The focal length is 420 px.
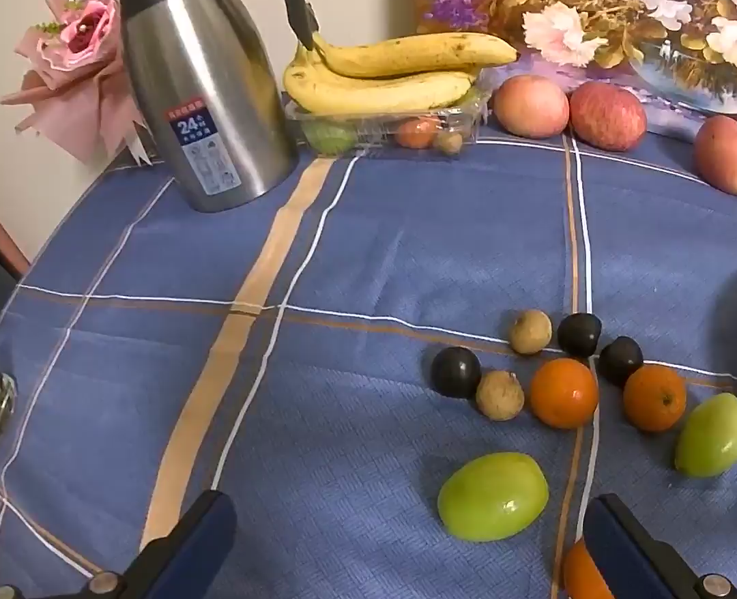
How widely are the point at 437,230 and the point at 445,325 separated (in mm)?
84

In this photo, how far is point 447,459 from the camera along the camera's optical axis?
0.198m

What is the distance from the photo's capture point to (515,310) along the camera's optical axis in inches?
9.72

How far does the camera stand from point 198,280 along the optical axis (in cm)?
32.2

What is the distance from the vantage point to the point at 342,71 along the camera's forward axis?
0.362 metres

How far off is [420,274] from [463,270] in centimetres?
2.9

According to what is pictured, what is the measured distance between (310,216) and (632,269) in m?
0.249

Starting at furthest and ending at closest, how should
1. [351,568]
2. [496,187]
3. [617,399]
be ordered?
[496,187] > [617,399] > [351,568]

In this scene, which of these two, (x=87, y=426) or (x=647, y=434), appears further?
(x=87, y=426)

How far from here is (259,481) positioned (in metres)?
0.209

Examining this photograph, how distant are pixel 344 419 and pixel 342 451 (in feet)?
0.061

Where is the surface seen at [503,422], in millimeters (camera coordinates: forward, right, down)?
(205, 71, 64)

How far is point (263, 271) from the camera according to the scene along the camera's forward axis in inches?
12.18

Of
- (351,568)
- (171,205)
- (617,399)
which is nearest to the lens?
(351,568)

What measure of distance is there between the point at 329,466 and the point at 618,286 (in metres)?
0.215

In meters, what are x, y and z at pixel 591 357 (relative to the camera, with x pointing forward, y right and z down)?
(0.217, 0.129, 0.030)

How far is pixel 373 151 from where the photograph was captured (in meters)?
0.385

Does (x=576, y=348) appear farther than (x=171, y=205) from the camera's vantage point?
No

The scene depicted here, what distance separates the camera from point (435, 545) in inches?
6.77

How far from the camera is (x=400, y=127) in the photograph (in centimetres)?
35.2

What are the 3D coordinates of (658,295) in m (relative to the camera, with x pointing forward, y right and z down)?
(0.234, 0.193, -0.011)

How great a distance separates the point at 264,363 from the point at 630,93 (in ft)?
1.322

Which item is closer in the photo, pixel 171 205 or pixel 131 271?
pixel 131 271
